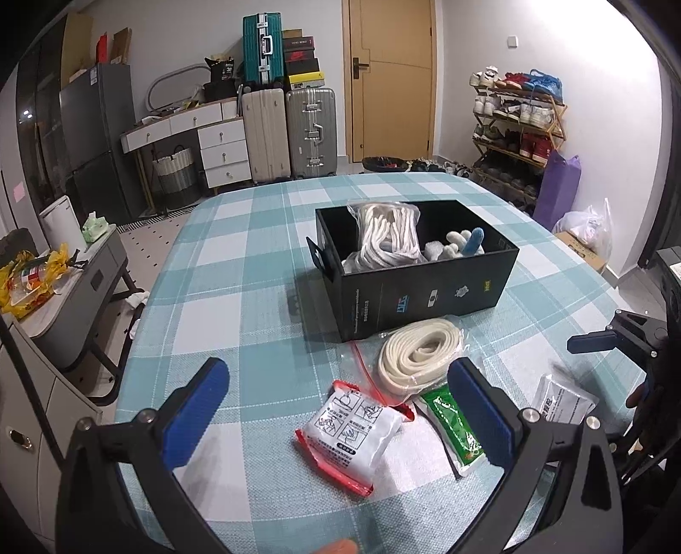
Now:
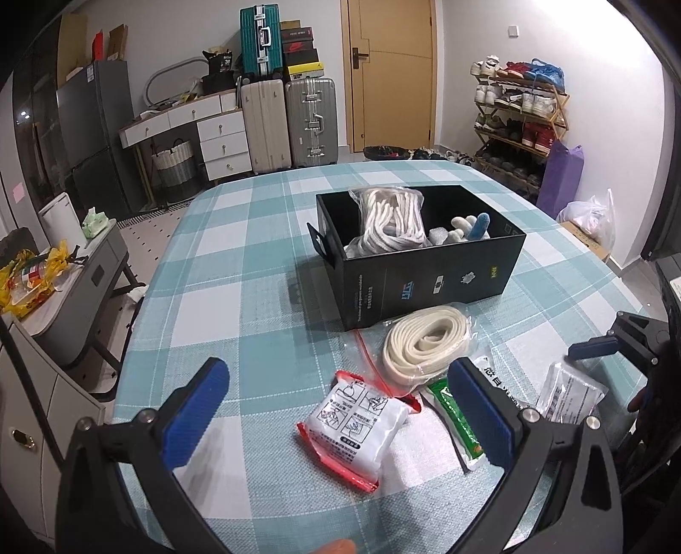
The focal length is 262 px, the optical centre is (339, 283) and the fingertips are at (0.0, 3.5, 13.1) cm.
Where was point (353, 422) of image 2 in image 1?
[349, 429]
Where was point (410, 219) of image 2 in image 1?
[405, 235]
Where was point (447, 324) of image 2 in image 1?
[440, 336]
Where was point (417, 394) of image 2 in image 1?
[410, 404]
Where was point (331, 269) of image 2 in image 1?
[329, 283]
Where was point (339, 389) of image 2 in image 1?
[336, 398]
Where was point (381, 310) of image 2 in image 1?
[377, 323]
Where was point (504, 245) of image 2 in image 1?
[497, 260]
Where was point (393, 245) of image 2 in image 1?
[389, 261]
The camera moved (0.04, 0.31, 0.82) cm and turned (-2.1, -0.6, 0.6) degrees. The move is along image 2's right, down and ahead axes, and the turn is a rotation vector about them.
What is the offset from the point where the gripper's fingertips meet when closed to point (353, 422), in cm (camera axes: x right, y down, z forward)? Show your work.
Match in image 1: (349, 429)
Lens distortion: too large to triangulate
Depth ≈ 13.5 cm
Right of the camera ≈ 0.8 cm
Down from the camera ≈ 7.9 cm
Offset = (right, down, depth) - fingertips = (0.8, 7.9, 13.5) - (0.0, 3.5, 13.1) = (0.8, 4.4, 0.4) cm
Between the fingers? no
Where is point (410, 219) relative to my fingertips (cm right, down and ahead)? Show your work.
Match in image 1: (405, 235)
Lens distortion: small
Without the rotation = (405, 235) rotated by (2.1, 0.6, -0.6) degrees = (408, 224)
Shift in y = 224 - 219 = 5 px, too small to triangulate
Depth ≈ 19.7 cm
Right of the camera ≈ 5.6 cm
Down from the camera ≈ -5.0 cm
Offset = (right, down, depth) - fingertips = (5.6, -5.0, 19.7) - (0.0, 3.5, 13.1) = (5.6, -8.5, 6.6) cm
Between the fingers? no
